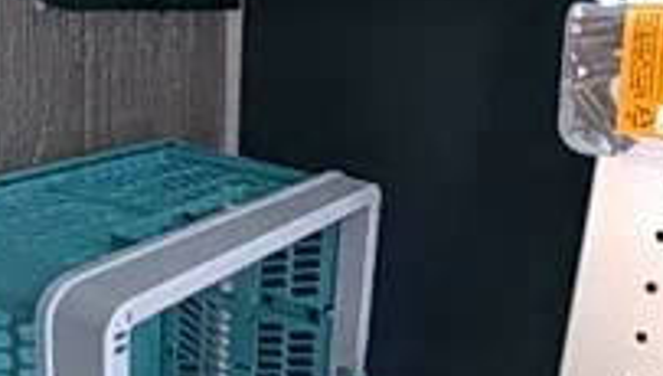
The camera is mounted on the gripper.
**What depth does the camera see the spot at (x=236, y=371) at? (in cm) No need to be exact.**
The spot at (x=236, y=371) has a depth from the camera of 49 centimetres.

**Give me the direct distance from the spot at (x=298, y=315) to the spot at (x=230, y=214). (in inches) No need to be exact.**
The vector from the spot at (x=298, y=315) to the spot at (x=230, y=214) has a length of 5 inches.

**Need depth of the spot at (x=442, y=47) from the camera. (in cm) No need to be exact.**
From the viewpoint of this photo, the spot at (x=442, y=47) is 44 centimetres away.

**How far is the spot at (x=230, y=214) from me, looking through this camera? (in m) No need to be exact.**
The spot at (x=230, y=214) appears at a camera distance of 0.34 metres.

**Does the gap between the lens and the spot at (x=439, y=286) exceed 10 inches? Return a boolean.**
true

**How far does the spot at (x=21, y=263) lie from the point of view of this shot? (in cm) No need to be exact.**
The range from the camera to the spot at (x=21, y=263) is 29 centimetres.

